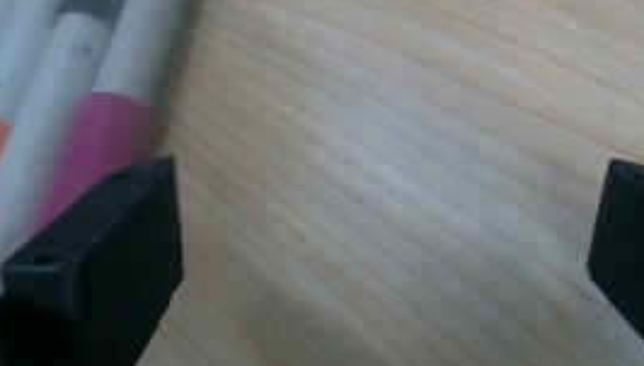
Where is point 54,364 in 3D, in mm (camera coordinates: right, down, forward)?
(-33, 22, 66)

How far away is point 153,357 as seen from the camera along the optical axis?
0.390 ft

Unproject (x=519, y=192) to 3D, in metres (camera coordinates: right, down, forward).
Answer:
(0.047, 0.002, 0.124)

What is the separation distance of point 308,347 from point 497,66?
88 mm

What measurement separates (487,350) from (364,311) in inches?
1.06

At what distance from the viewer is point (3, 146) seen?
128 millimetres

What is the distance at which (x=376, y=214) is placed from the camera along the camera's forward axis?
12.7 centimetres

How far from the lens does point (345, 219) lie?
0.127m

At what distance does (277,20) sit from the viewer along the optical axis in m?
0.160

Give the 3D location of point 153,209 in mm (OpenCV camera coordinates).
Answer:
(-27, 4, 86)

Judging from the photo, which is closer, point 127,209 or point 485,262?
point 127,209

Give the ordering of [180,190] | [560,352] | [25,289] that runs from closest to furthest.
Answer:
[25,289], [560,352], [180,190]

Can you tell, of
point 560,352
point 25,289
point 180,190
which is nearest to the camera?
point 25,289

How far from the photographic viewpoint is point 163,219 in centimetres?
8.9

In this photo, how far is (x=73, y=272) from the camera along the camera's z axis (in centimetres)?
6.4

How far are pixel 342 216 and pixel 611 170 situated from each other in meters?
0.060

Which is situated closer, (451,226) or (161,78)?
(451,226)

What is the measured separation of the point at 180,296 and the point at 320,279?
33 millimetres

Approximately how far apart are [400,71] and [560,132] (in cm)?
4.5

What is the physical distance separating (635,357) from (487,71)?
7.7cm

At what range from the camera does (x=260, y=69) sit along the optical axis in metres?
0.152

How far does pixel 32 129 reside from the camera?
12.8 cm

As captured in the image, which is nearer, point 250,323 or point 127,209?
point 127,209
